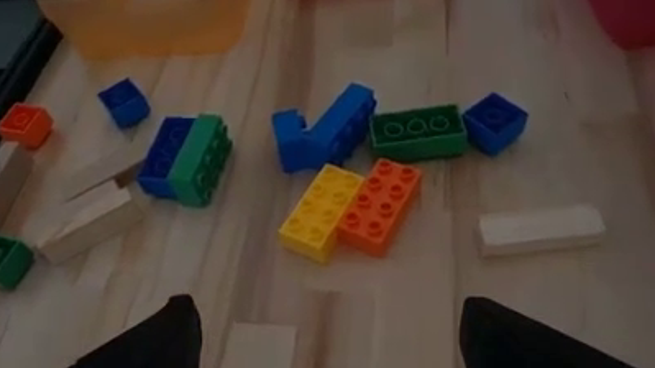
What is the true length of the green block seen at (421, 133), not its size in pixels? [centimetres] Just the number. 6.6
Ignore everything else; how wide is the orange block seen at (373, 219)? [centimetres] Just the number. 3.3
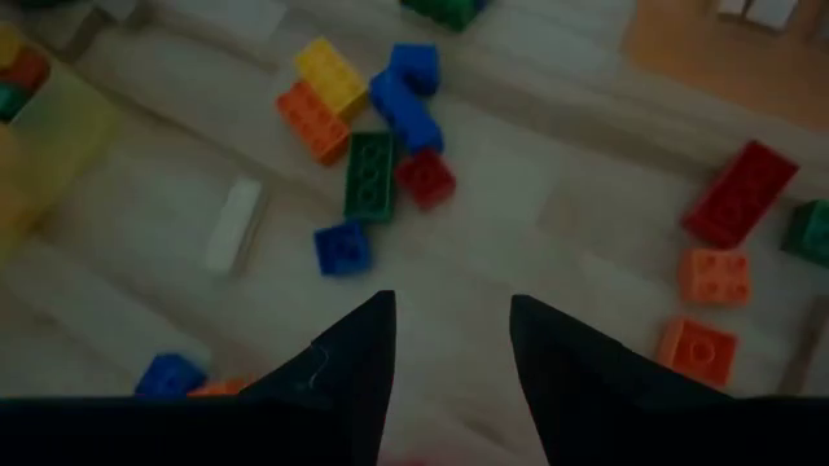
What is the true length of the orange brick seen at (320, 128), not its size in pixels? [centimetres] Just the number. 6.6
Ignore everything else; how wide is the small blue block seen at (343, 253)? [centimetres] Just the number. 3.6
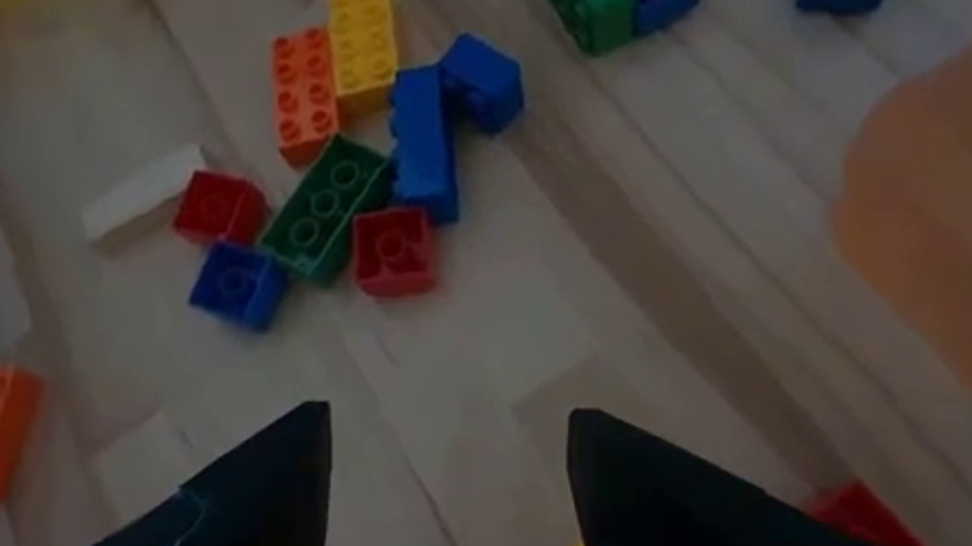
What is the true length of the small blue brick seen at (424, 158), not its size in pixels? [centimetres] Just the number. 6.6
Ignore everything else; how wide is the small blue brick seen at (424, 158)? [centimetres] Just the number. 2.5
